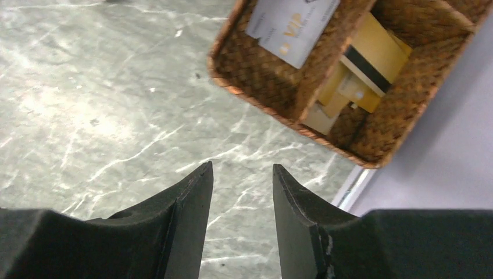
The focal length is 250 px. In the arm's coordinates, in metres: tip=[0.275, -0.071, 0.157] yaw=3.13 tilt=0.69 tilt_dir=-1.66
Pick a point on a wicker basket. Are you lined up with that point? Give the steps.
Wicker basket: pixel (435, 24)
Where the gripper would land, going straight down: (238, 131)
Offset right in the image ~ 0.188 m
Offset up in the image ~ 0.108 m
Image right, in the arm's axes = (cos(yaw), sin(yaw)) = (cos(3.13), sin(3.13)) = (-1.000, 0.012)
Image up, in the arm's axes = (-sin(yaw), cos(yaw)) = (-0.012, -1.000)
Move = offset right * image right + offset up * image up = 0.188 * (-1.000, 0.012) + 0.108 * (-0.012, -1.000) = (-0.189, -0.106) m
Target = tip + move = (0.275, -0.071) + (-0.189, -0.106) = (0.086, -0.177) m
Length of the move = sqrt((-0.189)**2 + (-0.106)**2) = 0.217 m
Lined up (within 0.02 m)? 0.217 >= 0.02, so no
